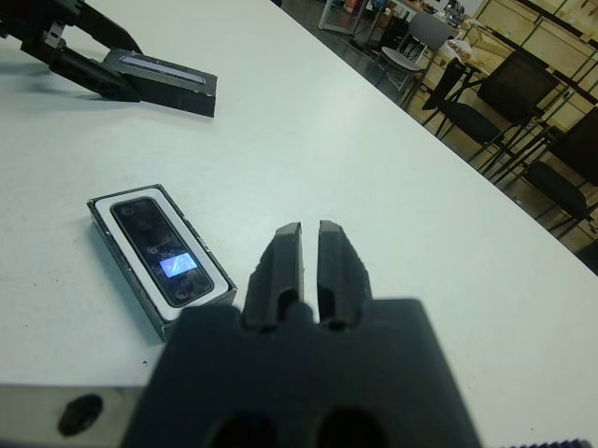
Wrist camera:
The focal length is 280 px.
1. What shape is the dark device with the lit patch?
Long rectangle with rounded corners
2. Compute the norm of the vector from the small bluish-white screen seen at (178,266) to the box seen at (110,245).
About 4.2cm apart.
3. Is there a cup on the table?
No, there is no cup on the table.
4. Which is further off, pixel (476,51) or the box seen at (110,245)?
Farther: pixel (476,51)
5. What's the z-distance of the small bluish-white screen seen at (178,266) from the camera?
Somewhere near 17.9cm.
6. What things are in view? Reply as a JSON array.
["white table", "open box with white lining", "dark device with a lit patch", "dark box-like object", "black grippers", "chairs"]
